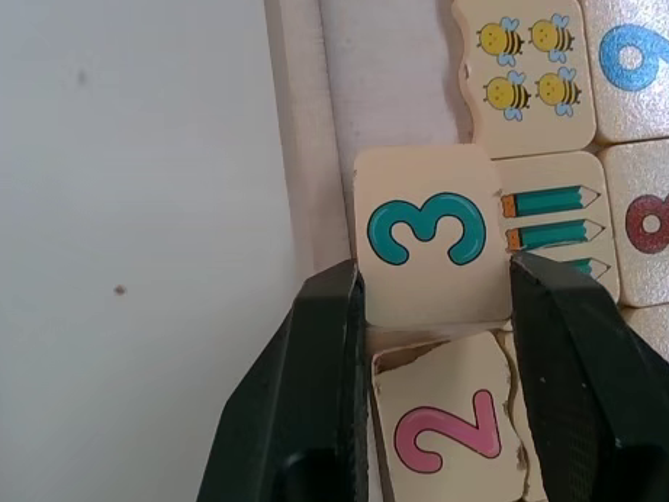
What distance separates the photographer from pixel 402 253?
99 mm

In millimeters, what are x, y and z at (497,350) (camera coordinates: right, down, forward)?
(33, 20, 117)

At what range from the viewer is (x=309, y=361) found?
71 mm

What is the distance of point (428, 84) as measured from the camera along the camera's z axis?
4.60 inches

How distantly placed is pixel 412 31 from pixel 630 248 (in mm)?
66

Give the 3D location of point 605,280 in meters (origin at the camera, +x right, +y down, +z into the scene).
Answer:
(0.058, 0.006, 0.118)

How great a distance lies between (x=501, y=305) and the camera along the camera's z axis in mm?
95

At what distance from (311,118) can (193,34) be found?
0.096 feet

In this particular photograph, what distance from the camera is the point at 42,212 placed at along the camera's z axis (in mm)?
115

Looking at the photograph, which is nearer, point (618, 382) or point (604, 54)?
point (618, 382)

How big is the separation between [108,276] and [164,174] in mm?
22

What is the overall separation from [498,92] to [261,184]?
5.3 cm

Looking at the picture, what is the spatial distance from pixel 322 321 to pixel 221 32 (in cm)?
7.0

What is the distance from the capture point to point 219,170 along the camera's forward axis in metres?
0.117

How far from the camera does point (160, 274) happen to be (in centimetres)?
11.6

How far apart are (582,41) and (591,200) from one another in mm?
35

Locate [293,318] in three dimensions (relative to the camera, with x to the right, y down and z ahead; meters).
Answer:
(-0.005, 0.009, 0.078)

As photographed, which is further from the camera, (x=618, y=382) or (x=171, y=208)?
(x=171, y=208)

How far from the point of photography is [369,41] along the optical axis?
0.117 meters

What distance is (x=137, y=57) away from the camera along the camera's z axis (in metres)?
0.116
